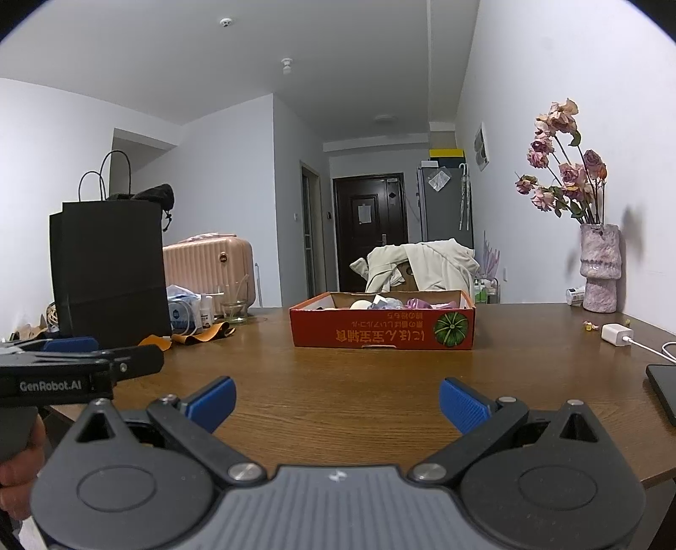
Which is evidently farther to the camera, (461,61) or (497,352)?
(461,61)

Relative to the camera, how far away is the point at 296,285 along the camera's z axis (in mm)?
3595

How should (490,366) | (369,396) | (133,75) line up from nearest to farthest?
1. (369,396)
2. (490,366)
3. (133,75)

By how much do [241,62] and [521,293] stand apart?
2.881m

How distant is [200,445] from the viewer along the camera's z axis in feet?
0.211

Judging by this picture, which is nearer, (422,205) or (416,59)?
(416,59)

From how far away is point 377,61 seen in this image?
224.7 centimetres

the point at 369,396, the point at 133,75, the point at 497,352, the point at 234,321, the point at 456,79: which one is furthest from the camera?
the point at 456,79

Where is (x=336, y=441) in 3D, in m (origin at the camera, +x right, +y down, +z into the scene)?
(-0.004, 0.126, 0.275)

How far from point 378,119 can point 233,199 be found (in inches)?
88.20

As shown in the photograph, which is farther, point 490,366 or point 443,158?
point 443,158

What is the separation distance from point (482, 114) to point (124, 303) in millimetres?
2541

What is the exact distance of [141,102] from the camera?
228.4 cm

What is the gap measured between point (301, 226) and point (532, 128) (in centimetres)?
298.2

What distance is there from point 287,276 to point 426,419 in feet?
10.293

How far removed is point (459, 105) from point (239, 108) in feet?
8.005

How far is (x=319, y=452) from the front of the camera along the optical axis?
0.257 metres

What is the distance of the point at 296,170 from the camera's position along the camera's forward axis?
354.8cm

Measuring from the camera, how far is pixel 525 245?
147.1cm

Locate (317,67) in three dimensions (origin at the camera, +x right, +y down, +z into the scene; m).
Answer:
(-0.215, -2.247, 2.336)

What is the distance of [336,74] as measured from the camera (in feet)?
8.183

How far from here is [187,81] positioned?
2.189 meters

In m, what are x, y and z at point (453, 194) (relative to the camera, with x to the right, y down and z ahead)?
(1.176, -1.153, 2.984)
